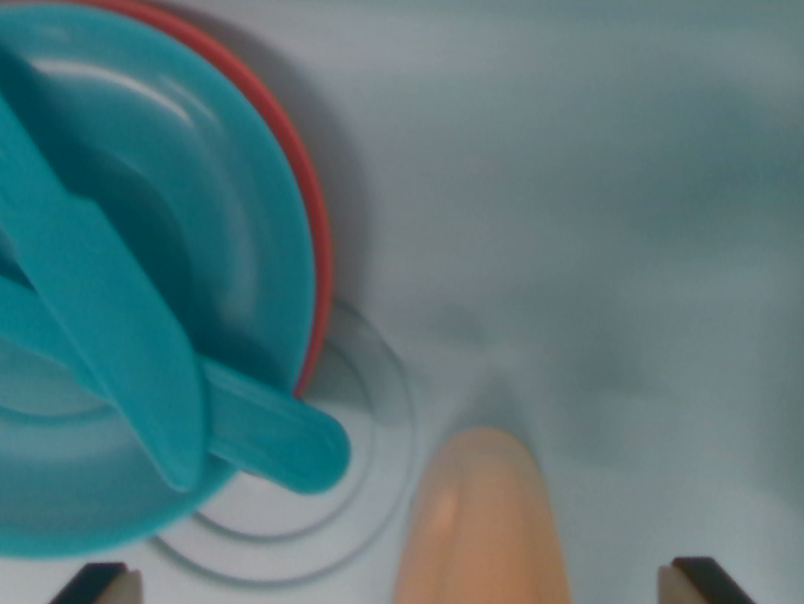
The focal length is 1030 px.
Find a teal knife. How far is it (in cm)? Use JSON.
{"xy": [118, 322], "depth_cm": 17.9}
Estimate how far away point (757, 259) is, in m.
0.191
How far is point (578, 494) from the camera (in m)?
0.196
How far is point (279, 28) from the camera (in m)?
0.191
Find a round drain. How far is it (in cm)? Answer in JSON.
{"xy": [257, 533], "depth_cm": 19.9}
